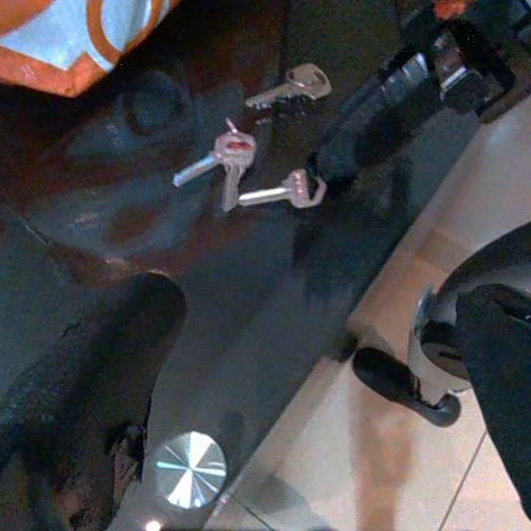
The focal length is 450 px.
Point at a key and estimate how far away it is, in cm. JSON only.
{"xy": [306, 80], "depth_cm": 26.4}
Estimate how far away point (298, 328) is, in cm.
21.5
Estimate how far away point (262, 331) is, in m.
0.214
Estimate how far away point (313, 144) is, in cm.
24.9
